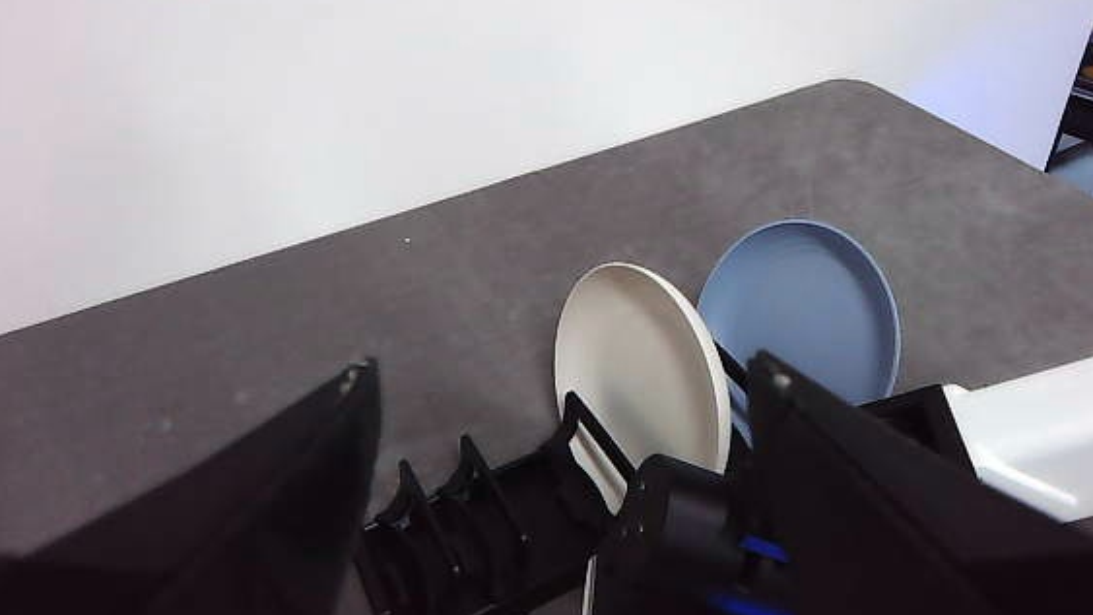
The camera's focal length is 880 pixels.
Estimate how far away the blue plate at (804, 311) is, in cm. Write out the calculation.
Real size ≈ 16.4 cm
Edge pixels: (714, 268), (897, 334)
Apparent size = sqrt((897 - 714)^2 + (334 - 268)^2) = 195 px
Depth = focal length * real size / apparent size = 880 * 16.4 / 195 = 74.0 cm
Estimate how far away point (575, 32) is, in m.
1.022
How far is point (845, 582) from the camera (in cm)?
10.1
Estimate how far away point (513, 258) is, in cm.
95.5
